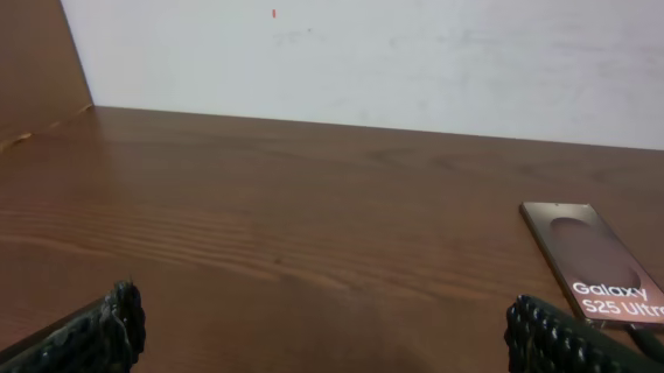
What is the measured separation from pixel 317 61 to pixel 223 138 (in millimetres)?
185

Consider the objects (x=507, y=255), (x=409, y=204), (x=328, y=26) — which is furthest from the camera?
(x=328, y=26)

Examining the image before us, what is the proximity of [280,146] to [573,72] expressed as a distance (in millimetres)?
426

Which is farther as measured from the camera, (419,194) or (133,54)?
(133,54)

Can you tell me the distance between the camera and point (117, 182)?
46.1cm

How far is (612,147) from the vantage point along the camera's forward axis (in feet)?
1.860

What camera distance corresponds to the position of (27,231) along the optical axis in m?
0.380

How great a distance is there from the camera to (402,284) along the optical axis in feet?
1.072

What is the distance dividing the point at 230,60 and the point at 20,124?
1.052 feet

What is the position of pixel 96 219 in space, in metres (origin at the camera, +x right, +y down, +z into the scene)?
(-0.249, 0.035, 0.399)

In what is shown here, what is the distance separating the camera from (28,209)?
1.350 feet

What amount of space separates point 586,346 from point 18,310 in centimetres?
37.9

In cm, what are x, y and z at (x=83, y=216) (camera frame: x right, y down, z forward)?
(-26.6, 3.2, 40.3)

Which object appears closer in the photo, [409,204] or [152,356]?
[152,356]

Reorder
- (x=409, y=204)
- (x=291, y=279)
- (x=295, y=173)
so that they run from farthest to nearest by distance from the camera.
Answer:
(x=295, y=173), (x=409, y=204), (x=291, y=279)

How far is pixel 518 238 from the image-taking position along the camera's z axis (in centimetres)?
38.2

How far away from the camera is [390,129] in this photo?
60.7 cm

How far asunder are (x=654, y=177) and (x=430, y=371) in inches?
17.48

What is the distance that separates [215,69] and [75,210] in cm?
30.8

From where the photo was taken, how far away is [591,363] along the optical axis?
0.066m

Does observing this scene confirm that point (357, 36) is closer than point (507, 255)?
No

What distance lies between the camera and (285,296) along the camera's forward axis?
31.4 cm

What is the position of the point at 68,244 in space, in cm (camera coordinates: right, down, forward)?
(-25.5, 5.6, 36.4)
